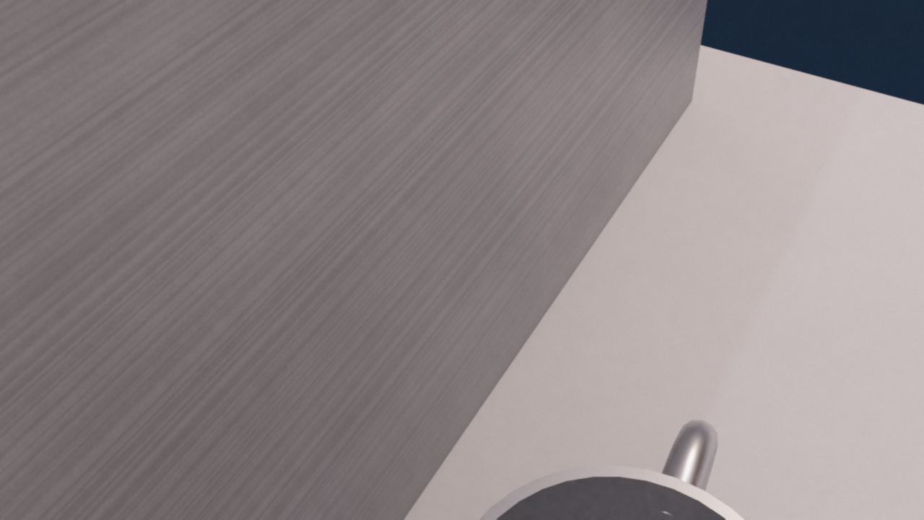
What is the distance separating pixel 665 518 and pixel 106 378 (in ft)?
0.437

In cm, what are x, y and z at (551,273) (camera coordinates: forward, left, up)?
(33.4, -3.4, -0.5)

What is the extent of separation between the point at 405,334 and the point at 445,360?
0.035 meters

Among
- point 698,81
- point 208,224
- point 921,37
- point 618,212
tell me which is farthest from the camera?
point 921,37

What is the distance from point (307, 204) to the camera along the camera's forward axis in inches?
7.06

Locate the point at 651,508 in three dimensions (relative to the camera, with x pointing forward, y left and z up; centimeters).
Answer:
(21.0, -4.5, -6.0)

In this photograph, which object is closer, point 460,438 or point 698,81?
point 460,438

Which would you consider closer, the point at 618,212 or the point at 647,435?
the point at 647,435

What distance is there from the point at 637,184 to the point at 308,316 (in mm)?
236

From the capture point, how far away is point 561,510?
213 millimetres

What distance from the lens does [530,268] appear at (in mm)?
311

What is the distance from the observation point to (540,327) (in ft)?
1.116

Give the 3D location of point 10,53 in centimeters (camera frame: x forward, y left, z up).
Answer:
(11.2, 5.7, 2.6)

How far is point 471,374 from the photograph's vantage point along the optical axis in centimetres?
29.5

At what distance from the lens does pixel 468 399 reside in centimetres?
30.1

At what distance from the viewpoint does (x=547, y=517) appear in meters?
0.213

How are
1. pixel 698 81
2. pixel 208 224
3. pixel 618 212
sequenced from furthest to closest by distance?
pixel 698 81
pixel 618 212
pixel 208 224

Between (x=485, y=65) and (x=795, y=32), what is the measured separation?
41.5 cm

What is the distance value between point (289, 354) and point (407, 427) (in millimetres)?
79

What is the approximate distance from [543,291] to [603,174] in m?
0.056

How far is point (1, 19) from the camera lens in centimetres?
10.9

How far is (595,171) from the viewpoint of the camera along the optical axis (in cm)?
34.0

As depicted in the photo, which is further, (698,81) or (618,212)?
(698,81)
